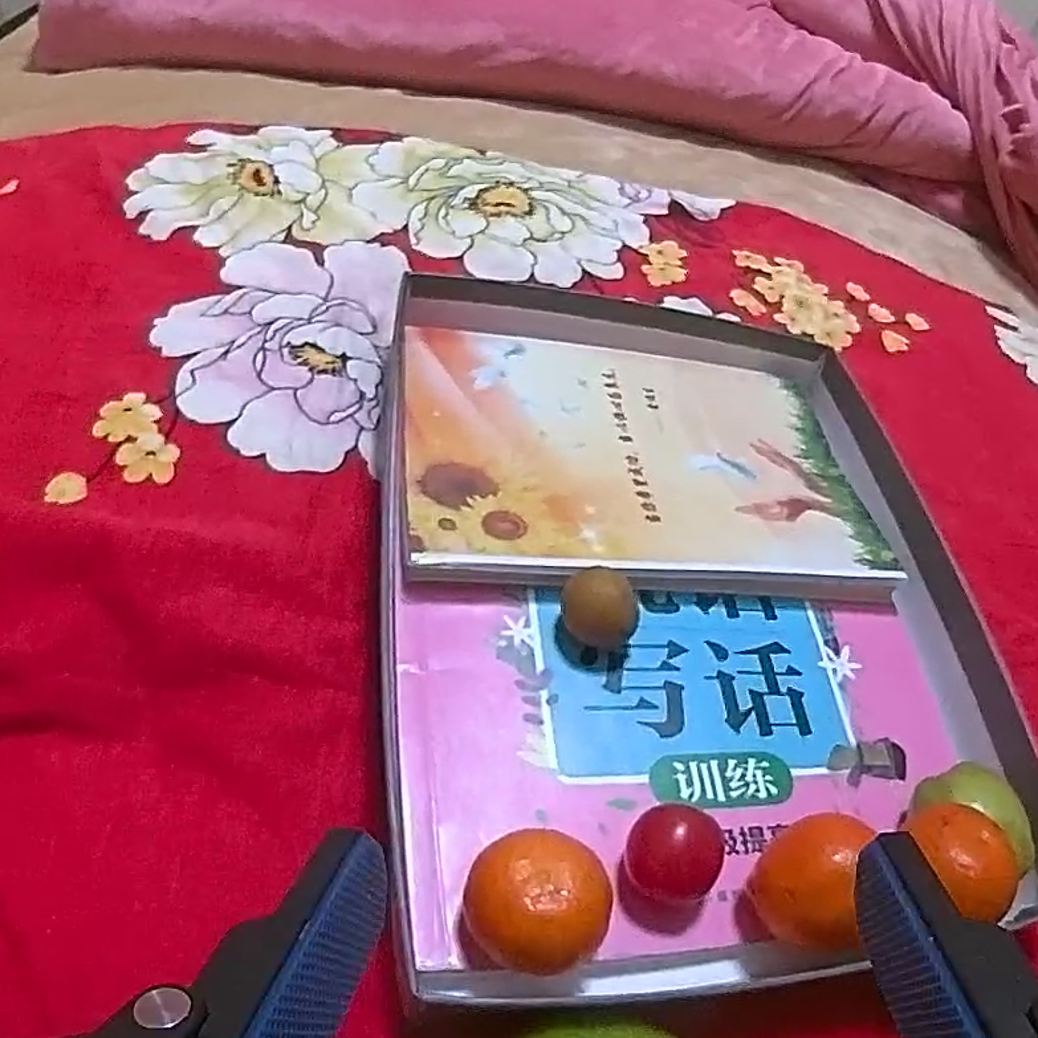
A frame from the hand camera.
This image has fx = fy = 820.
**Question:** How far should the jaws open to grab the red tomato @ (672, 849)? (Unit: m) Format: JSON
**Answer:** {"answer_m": 0.03}

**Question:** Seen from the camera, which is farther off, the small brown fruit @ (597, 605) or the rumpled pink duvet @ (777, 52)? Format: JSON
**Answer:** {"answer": "rumpled pink duvet"}

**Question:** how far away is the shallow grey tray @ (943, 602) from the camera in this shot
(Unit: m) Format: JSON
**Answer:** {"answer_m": 0.33}

